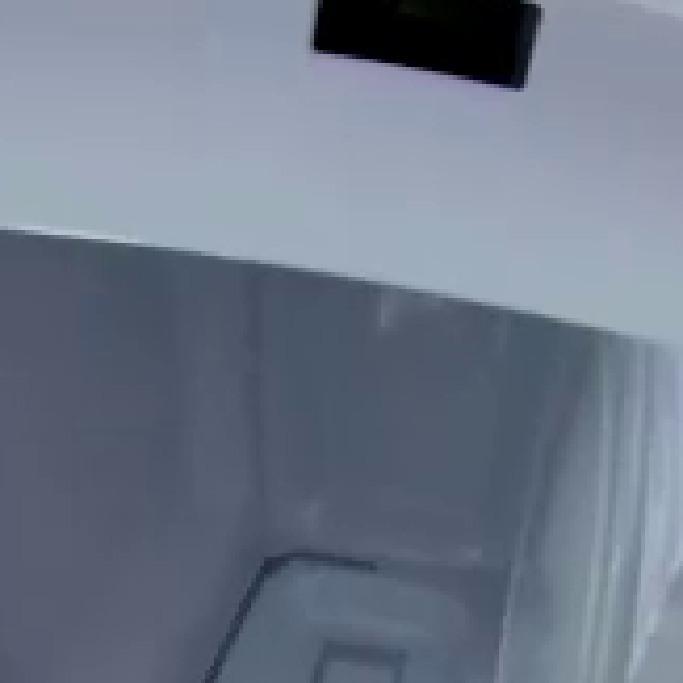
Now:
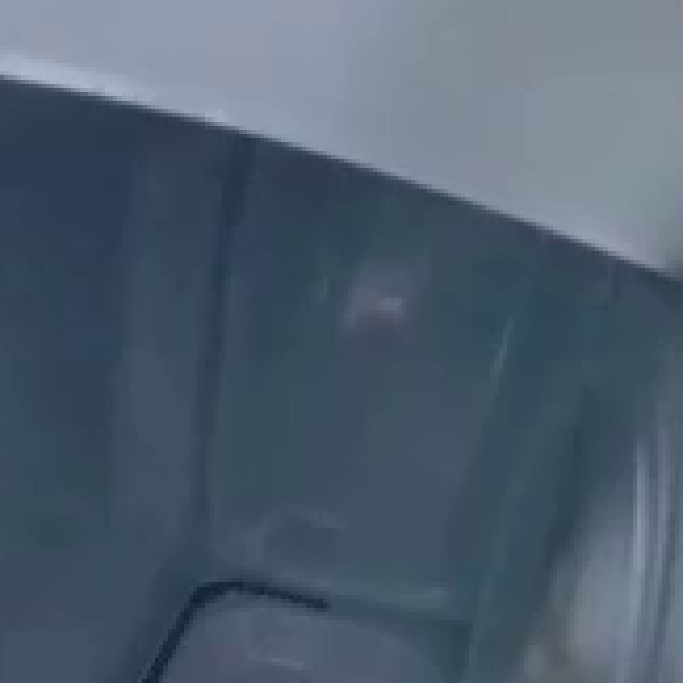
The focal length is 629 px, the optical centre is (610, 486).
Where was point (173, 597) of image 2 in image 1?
[245, 568]
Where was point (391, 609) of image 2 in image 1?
[434, 567]
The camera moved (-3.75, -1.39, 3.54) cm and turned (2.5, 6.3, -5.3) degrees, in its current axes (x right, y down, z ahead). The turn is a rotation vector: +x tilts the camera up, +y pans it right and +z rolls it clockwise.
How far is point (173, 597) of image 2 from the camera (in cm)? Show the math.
Same point in image 1: (245, 568)
Lens distortion: too large to triangulate
Depth ≈ 28.6 cm
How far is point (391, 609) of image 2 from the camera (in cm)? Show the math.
Same point in image 1: (434, 567)
Lens distortion: too large to triangulate
Depth ≈ 35.1 cm
